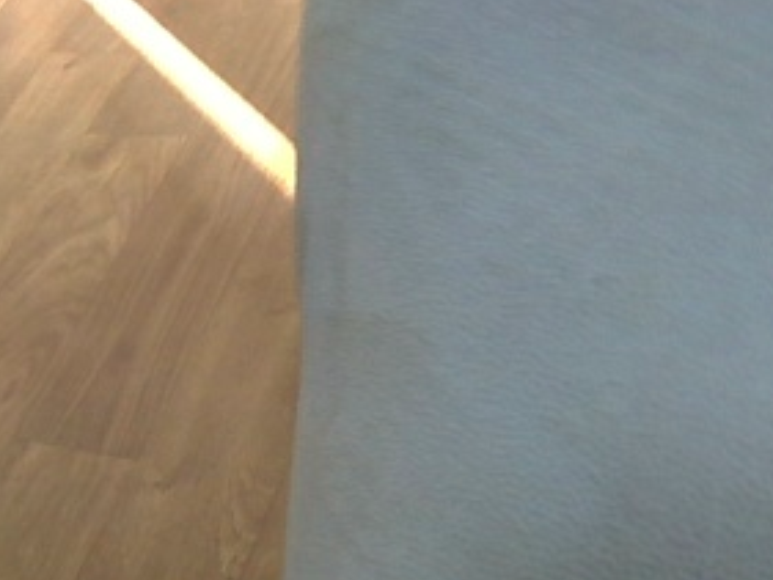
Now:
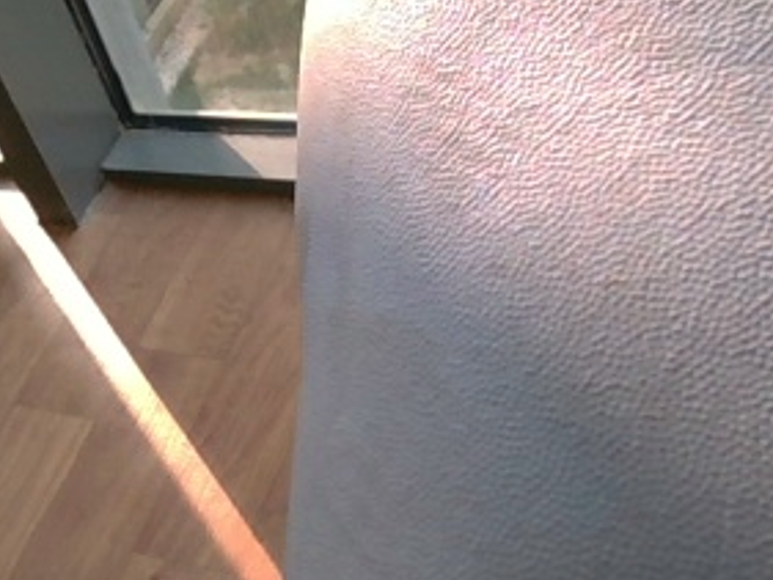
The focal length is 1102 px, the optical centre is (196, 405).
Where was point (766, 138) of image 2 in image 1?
moved
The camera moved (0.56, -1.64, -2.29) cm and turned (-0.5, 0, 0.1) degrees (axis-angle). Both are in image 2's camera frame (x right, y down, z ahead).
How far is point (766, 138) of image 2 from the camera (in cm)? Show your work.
In image 1: it moved, so can't triangulate
Depth ≈ 7.7 cm
